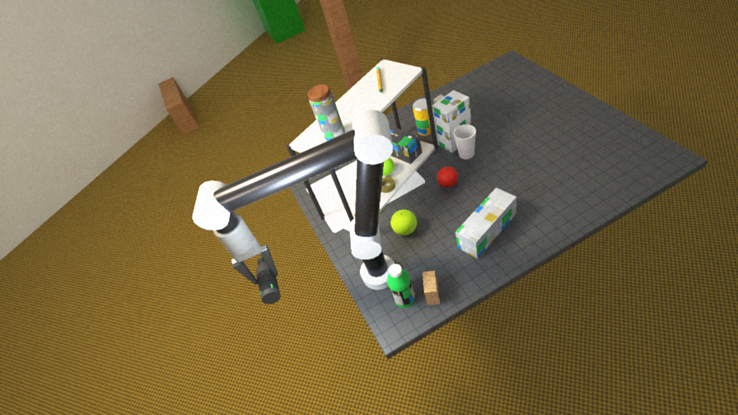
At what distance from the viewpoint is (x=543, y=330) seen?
76.36 inches

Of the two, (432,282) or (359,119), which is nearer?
(359,119)

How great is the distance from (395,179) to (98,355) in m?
1.934

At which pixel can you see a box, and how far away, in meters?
[486, 222], 1.254 meters

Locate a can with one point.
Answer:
(422, 117)

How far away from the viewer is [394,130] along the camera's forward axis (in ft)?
5.199

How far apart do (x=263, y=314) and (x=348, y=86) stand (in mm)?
1439

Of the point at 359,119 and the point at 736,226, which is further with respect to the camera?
the point at 736,226

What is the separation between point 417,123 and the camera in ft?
5.355

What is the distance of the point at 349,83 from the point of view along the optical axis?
9.068ft

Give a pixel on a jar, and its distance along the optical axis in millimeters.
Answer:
(325, 111), 1162 millimeters

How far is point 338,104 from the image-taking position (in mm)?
1351

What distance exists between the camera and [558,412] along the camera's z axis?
5.656 ft

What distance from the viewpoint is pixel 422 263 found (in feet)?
4.282

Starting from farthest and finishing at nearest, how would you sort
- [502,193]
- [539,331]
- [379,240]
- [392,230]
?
[539,331] > [392,230] > [502,193] > [379,240]

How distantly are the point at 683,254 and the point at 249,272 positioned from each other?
1.883 metres

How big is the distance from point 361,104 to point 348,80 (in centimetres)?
149.6

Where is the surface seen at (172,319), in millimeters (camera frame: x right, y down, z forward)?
(-1044, 597, 2429)

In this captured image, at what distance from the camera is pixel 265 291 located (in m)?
1.222

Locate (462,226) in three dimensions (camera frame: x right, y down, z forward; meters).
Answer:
(0.258, 0.053, 1.263)
